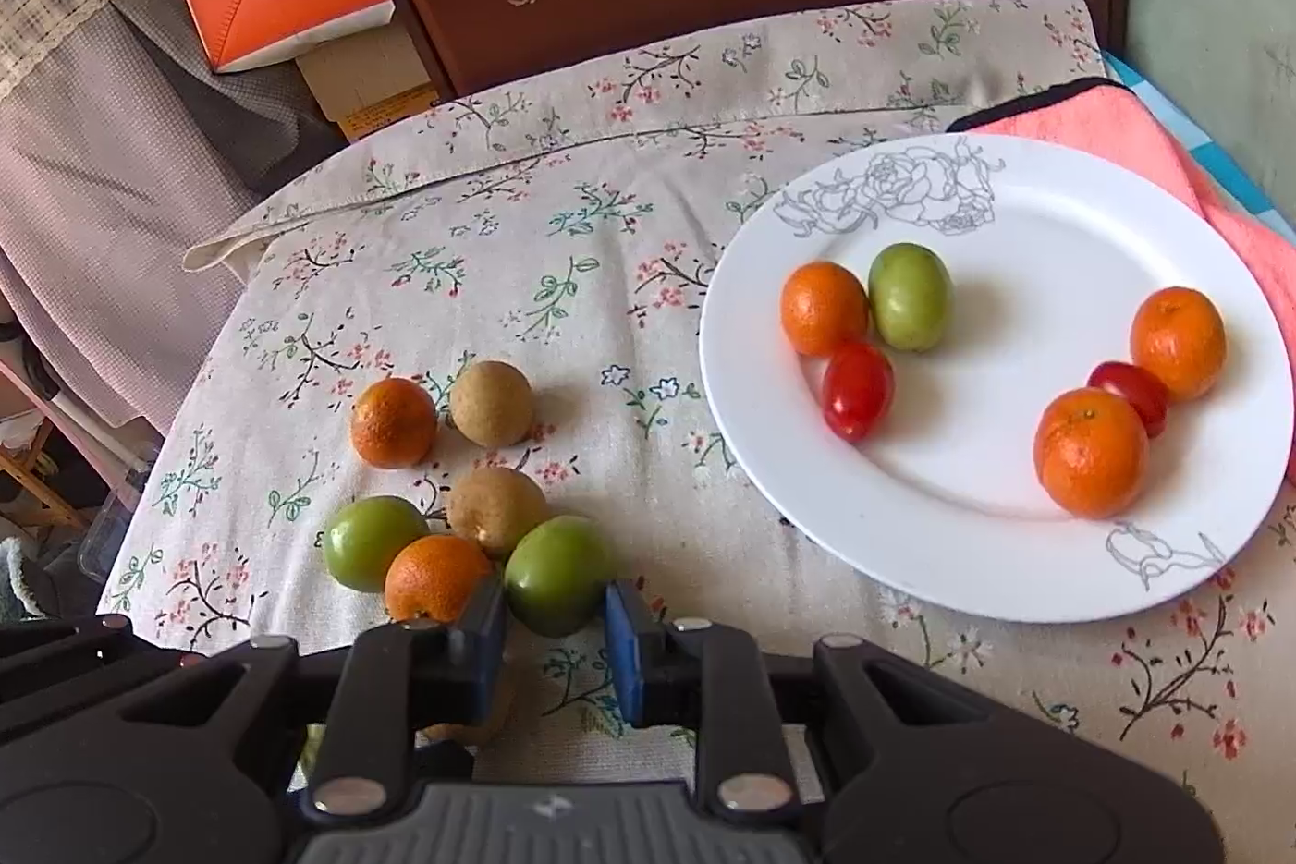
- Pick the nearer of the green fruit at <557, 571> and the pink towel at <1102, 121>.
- The green fruit is closest.
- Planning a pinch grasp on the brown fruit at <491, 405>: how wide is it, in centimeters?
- It measures about 2.7 cm.
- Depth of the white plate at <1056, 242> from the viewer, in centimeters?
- Maybe 19.0 cm.
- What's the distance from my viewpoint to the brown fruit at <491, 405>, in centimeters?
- About 21.6 cm from the camera.
